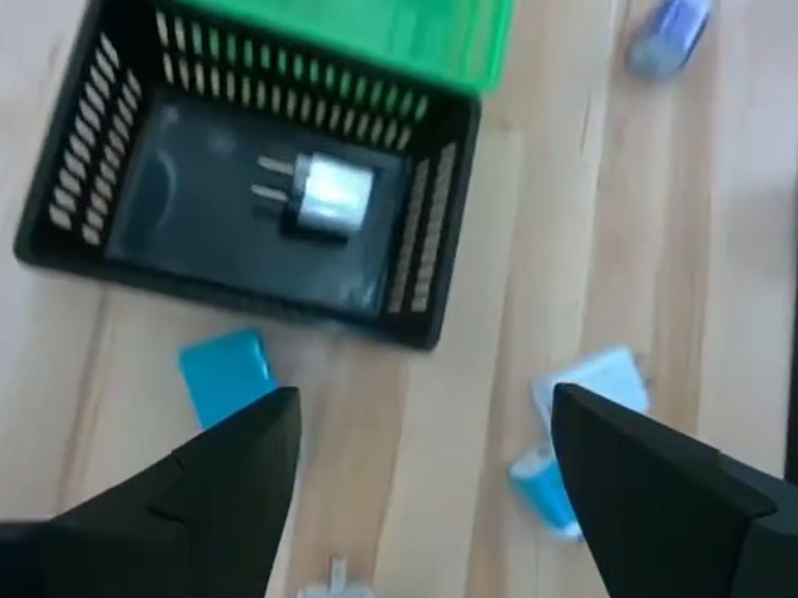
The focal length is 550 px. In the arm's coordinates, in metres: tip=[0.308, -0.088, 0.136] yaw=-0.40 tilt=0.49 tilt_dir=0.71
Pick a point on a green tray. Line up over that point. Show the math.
Green tray: pixel (432, 39)
Where the gripper would land: (327, 378)
Gap right in the image ≈ 0.054 m
Gap up in the image ≈ 0.174 m
Image right, in the arm's axes = (cos(yaw), sin(yaw)) = (cos(-0.40), sin(-0.40)) = (0.921, -0.389)
Image up, in the arm's axes = (-sin(yaw), cos(yaw)) = (0.389, 0.921)
Move = gap right × image right + gap up × image up = 0.054 × (0.921, -0.389) + 0.174 × (0.389, 0.921) = (0.117, 0.139) m
Goal = tip + move = (0.308, -0.088) + (0.117, 0.139) = (0.425, 0.051) m
Distance to move = √(0.117² + 0.139²) = 0.182 m
Lined up to begin with (within 0.02 m)? 0.182 ≥ 0.02, so no
